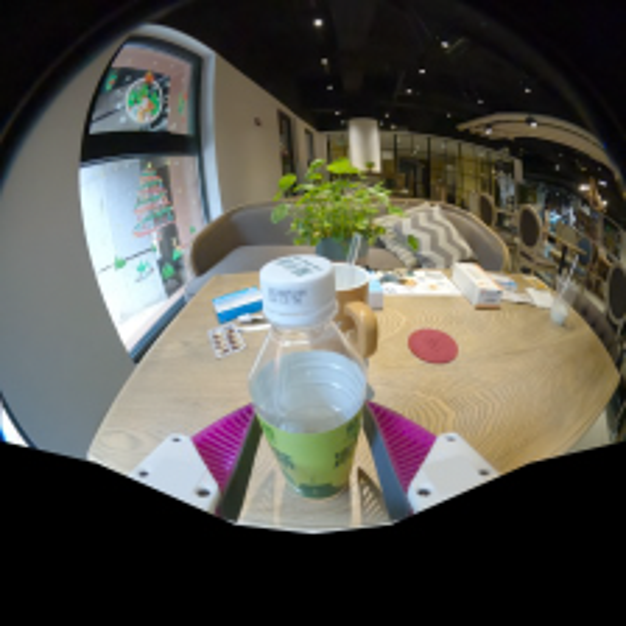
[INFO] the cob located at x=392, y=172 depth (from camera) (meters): not in view
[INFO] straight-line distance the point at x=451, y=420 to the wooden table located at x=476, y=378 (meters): 0.095
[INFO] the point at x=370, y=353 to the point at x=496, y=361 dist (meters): 0.242
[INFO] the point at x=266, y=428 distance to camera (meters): 0.113
